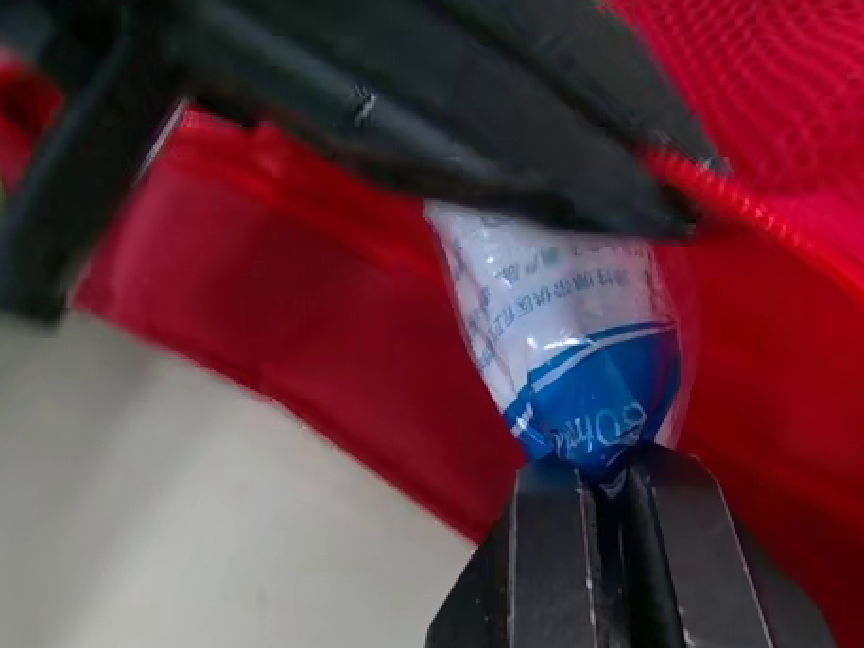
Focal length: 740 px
Input: Please work out how wide the blue-and-white plastic sachet at pixel [566, 314] is.
Output: The blue-and-white plastic sachet at pixel [566, 314]: about 2.6 centimetres.
